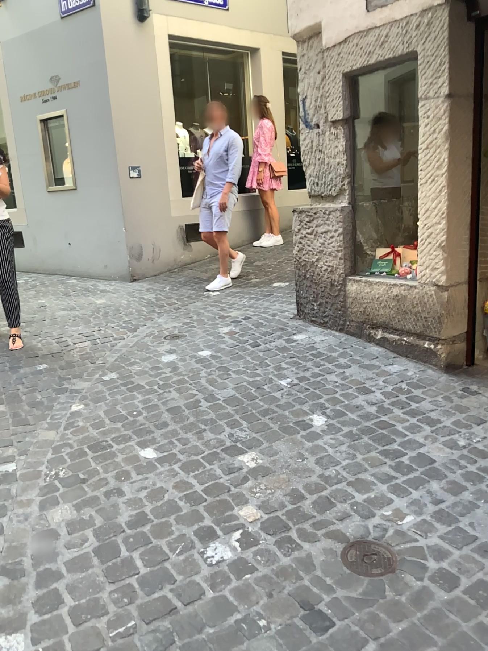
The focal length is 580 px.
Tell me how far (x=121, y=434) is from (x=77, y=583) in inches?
39.9

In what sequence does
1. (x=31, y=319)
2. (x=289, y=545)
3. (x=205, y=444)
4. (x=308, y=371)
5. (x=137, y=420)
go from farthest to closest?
1. (x=31, y=319)
2. (x=308, y=371)
3. (x=137, y=420)
4. (x=205, y=444)
5. (x=289, y=545)

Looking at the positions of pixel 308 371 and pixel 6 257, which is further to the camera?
pixel 6 257

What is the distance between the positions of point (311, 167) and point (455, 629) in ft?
10.1

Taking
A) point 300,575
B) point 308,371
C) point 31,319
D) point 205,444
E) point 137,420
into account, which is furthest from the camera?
point 31,319

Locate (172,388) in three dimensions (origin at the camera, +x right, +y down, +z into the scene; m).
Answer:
(-0.41, 0.36, 3.33)

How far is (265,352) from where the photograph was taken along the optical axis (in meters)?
3.75

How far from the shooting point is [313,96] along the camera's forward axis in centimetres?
377

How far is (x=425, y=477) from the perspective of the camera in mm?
2333

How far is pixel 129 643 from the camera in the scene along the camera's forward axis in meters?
1.62

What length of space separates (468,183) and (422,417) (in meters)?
1.31

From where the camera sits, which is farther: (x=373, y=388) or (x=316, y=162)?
(x=316, y=162)

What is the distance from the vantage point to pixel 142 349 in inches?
158

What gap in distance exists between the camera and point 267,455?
8.39 feet

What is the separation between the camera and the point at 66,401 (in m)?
3.24

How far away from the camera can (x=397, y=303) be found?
11.7 ft

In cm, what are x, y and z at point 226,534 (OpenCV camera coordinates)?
(-6, 74, 206)

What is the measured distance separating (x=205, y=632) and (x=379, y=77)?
3.30 metres

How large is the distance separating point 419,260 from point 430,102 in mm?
845

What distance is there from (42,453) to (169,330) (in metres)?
1.85

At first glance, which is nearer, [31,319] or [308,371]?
[308,371]

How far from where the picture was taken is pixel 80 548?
2.01 meters

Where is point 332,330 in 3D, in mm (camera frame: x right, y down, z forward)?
(623, 37, 4057)
